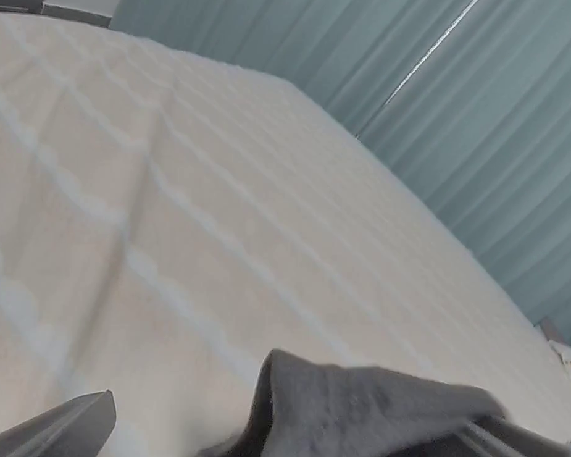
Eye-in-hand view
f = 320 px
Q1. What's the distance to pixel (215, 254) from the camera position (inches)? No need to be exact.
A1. 9

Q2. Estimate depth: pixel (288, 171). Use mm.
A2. 423

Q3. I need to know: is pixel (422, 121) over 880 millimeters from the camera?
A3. yes

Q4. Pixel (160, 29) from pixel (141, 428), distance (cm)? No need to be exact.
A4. 197

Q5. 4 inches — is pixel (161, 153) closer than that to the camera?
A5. no

